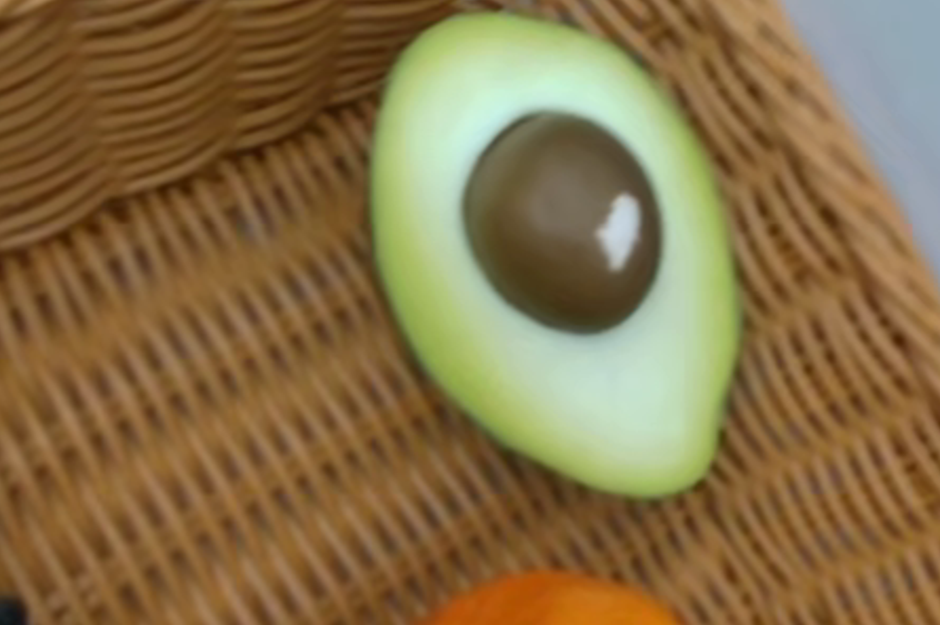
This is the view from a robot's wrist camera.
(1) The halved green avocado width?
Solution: 60 mm
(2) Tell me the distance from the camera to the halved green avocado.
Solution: 199 mm
